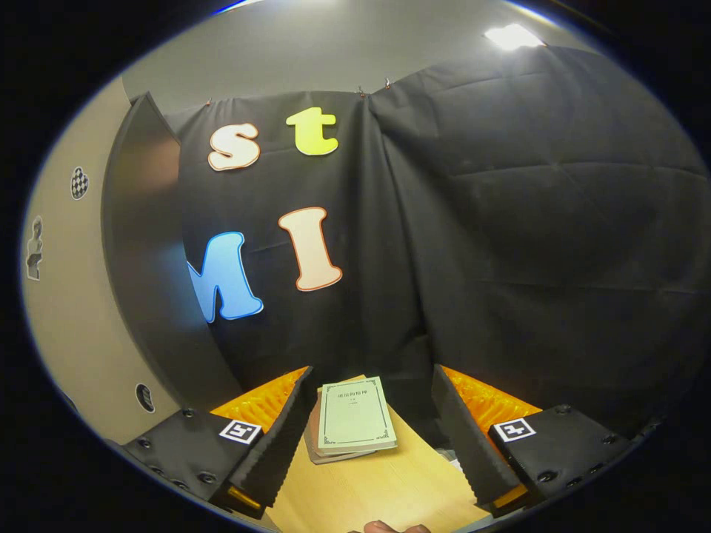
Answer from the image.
Depth reading at the point at <554, 212> in millimeters? No need to be exact.
Answer: 434 millimetres
What is the distance between the camera and the point at <385, 150> in millimeters? No need to be exact.
Answer: 793 millimetres
Do you think the point at <506, 134> or the point at <406, 162> is closer to the camera?
Answer: The point at <506, 134>
What's the z-distance of the point at <245, 376> from the camera in millimeters? No need to be exact.
Answer: 692 millimetres
How far is the point at <406, 162> away from the point at <385, 150> in millimeters? No need to be exact.
Answer: 106 millimetres
Distance of the point at <329, 139> from the lens in millimeters? No need to be exact.
Answer: 817 millimetres
How far does the camera sit from the point at <434, 361> in millimeters? No need to be exact.
Answer: 823 millimetres
